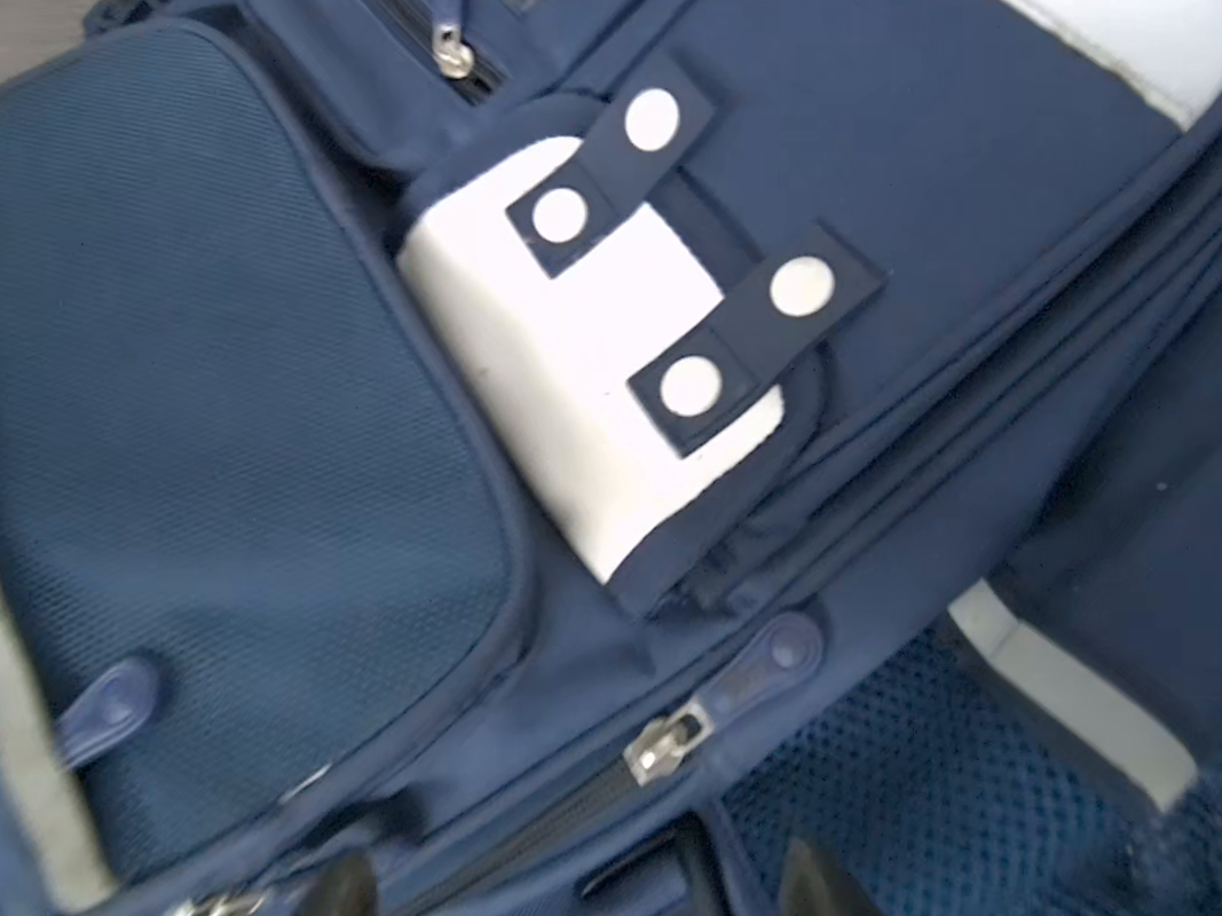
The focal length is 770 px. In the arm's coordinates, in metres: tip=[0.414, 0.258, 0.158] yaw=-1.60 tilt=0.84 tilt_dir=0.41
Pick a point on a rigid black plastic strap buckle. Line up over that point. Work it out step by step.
Rigid black plastic strap buckle: pixel (652, 906)
Where the gripper would land: (756, 784)
Error right in the picture: about -0.022 m
Error up in the picture: about -0.024 m
Picture right, in the arm's axes = (cos(yaw), sin(yaw)) = (cos(-1.60), sin(-1.60)) = (-0.029, -1.000)
Picture up, in the arm's axes = (-sin(yaw), cos(yaw)) = (1.000, -0.029)
Move = error right * picture right + error up * picture up = -0.022 * (-0.029, -1.000) + (-0.024) * (1.000, -0.029) = (-0.023, 0.023) m
New position = tip + move = (0.414, 0.258) + (-0.023, 0.023) = (0.391, 0.281) m
Length of the move = sqrt((-0.023)^2 + 0.023^2) = 0.033 m
Lined up already (within 0.02 m)? 0.033 >= 0.02, so no
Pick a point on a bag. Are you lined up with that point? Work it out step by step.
Bag: pixel (683, 257)
Where the gripper would land: (756, 784)
Error right in the picture: about -0.008 m
Error up in the picture: about 0.117 m
Picture right, in the arm's axes = (cos(yaw), sin(yaw)) = (cos(-1.60), sin(-1.60)) = (-0.029, -1.000)
Picture up, in the arm's axes = (-sin(yaw), cos(yaw)) = (1.000, -0.029)
Move = error right * picture right + error up * picture up = -0.008 * (-0.029, -1.000) + 0.117 * (1.000, -0.029) = (0.117, 0.005) m
New position = tip + move = (0.414, 0.258) + (0.117, 0.005) = (0.531, 0.263) m
Length of the move = sqrt(0.117^2 + 0.005^2) = 0.117 m
Lined up (within 0.02 m)? 0.117 >= 0.02, so no
